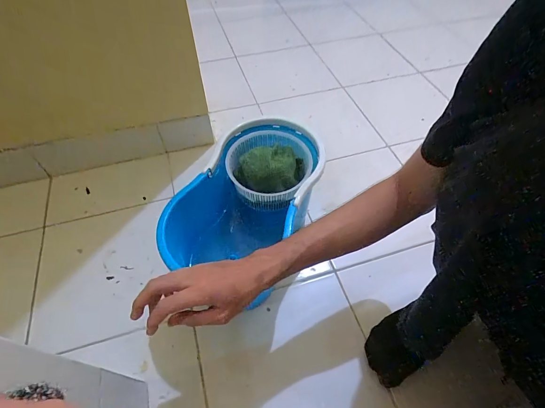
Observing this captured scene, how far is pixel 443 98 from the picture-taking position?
1.14 meters

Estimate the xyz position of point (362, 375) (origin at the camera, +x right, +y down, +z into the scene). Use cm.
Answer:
(15.5, 29.5, 53.1)

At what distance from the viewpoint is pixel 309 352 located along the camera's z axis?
556 millimetres

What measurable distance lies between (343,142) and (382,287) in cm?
50.3

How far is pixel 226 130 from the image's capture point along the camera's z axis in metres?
0.96

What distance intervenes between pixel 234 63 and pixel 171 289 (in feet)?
3.07

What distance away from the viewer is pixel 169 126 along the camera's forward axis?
2.541 ft

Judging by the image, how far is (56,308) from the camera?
58.4cm

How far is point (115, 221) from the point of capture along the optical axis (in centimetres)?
71.0

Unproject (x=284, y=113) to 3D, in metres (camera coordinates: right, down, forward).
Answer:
(0.035, -0.277, 0.941)

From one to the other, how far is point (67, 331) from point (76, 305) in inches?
1.82

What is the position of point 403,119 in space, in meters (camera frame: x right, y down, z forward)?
(0.483, -0.312, 1.139)

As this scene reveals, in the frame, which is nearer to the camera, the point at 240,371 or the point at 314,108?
the point at 240,371

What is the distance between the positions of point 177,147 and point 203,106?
14.1cm

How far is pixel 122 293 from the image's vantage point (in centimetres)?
61.4

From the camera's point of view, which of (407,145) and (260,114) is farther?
(260,114)

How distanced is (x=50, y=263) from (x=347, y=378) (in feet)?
2.04

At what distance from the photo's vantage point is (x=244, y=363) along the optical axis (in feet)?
1.79

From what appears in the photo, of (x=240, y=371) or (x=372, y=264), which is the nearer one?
(x=240, y=371)

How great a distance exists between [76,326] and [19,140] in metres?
0.44

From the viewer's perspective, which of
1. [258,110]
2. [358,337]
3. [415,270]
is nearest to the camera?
[358,337]

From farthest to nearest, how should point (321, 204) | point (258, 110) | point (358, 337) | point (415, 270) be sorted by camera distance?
point (258, 110) > point (321, 204) > point (415, 270) > point (358, 337)

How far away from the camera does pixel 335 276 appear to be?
0.64m
